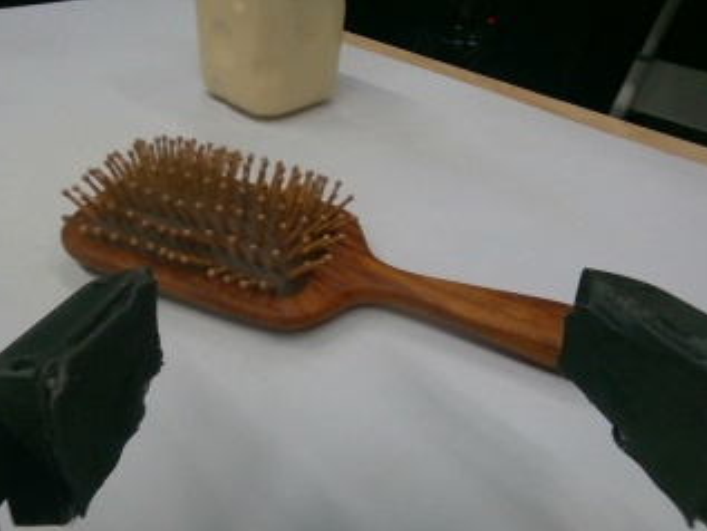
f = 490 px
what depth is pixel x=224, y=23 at 30.8 cm
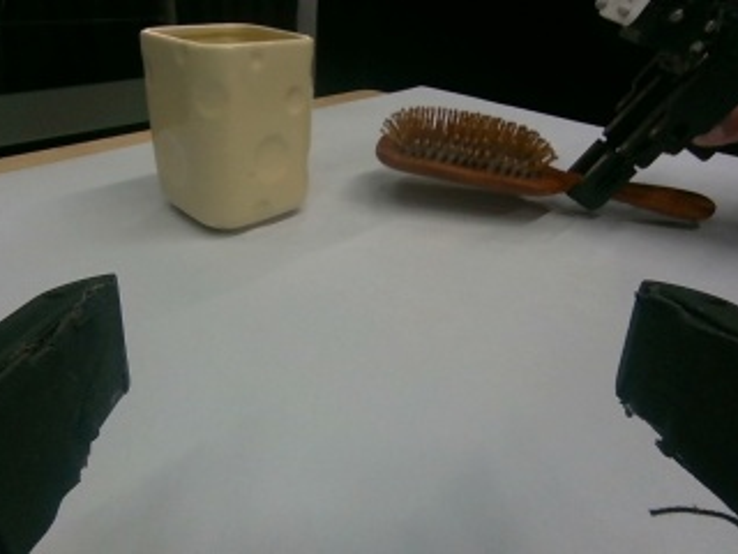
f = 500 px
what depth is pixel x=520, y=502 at 17.4 cm
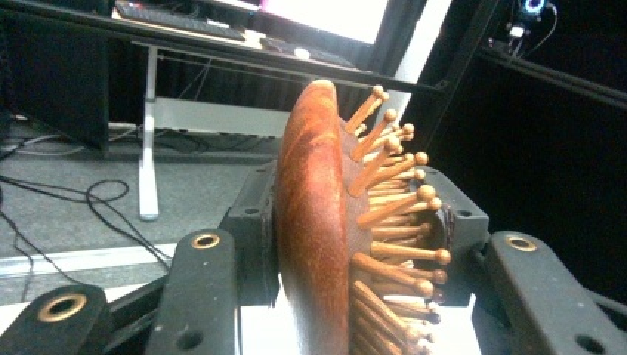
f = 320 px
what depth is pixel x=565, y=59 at 105.5 cm
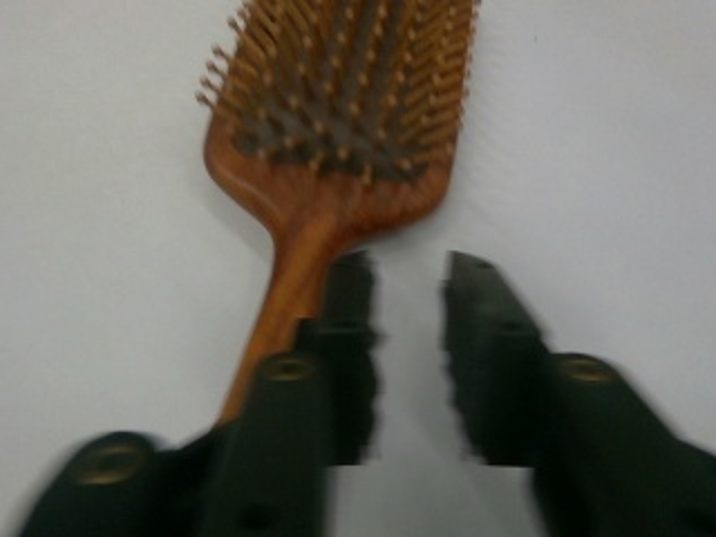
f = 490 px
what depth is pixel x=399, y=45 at 17.0 cm
